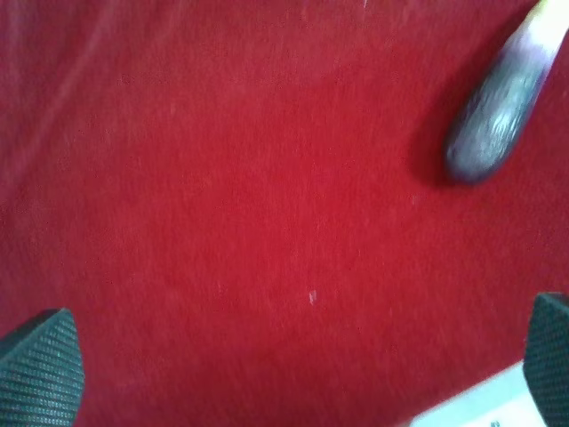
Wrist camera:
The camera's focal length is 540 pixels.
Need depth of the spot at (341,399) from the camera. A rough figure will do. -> 38 centimeters, roughly.
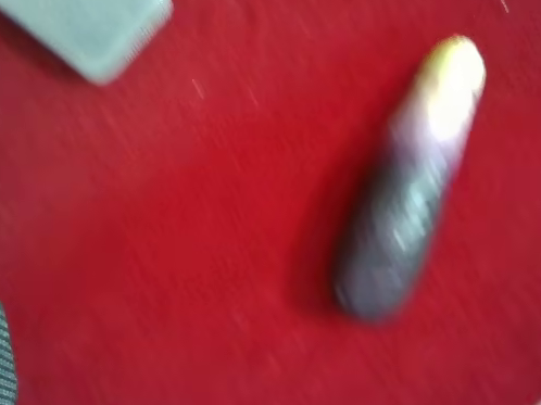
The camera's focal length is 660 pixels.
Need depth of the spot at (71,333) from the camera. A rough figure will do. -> 32 centimeters, roughly.
